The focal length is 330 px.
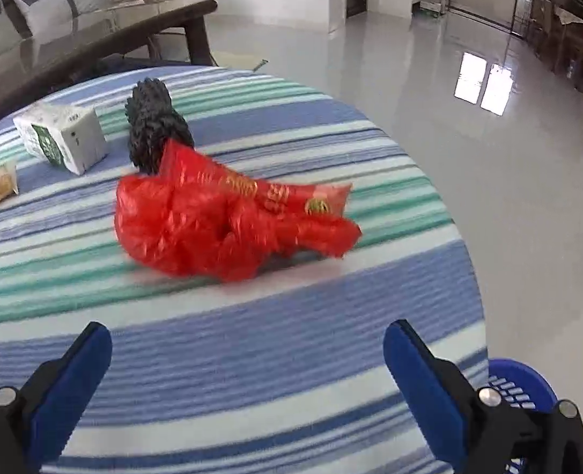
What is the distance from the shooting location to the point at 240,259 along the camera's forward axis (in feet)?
0.522

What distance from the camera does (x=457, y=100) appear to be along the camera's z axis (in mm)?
1501

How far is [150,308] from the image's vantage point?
0.159 meters

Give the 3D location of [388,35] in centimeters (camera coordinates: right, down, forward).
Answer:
(84.2, -160.9, 224.1)

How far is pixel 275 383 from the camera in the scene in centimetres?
13.8

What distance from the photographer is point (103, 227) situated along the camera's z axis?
19.7 cm

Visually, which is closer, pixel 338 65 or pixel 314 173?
pixel 314 173

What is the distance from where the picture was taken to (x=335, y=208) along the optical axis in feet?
0.571

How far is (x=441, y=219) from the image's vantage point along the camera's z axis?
8.27 inches

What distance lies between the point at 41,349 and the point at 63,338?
16mm

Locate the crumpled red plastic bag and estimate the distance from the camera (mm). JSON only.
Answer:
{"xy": [229, 224], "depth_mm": 156}

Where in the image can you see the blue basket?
[519,388]

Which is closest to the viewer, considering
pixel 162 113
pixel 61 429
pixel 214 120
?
pixel 61 429

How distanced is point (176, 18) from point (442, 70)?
1857 mm

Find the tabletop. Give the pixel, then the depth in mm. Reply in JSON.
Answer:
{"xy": [245, 417], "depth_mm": 126}

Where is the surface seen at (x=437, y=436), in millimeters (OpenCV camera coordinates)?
(41, 53, 71)

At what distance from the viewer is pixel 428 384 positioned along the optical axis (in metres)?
0.082

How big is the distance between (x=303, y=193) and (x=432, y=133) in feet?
4.176

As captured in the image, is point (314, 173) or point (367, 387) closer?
point (367, 387)

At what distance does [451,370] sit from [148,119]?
230mm
